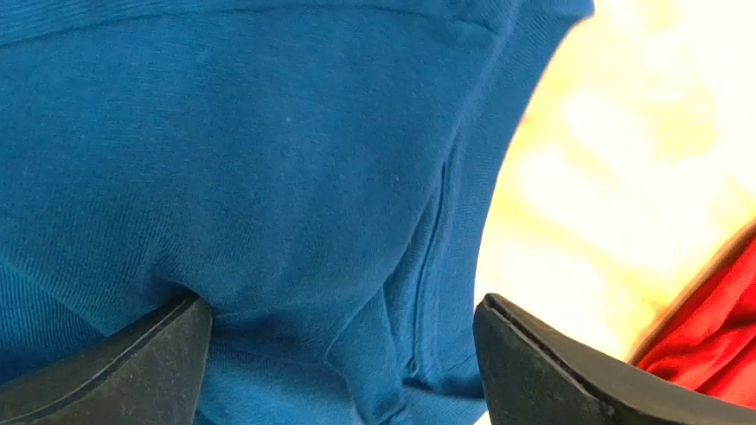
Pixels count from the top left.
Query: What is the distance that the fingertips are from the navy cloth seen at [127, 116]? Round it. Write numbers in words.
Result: seven centimetres
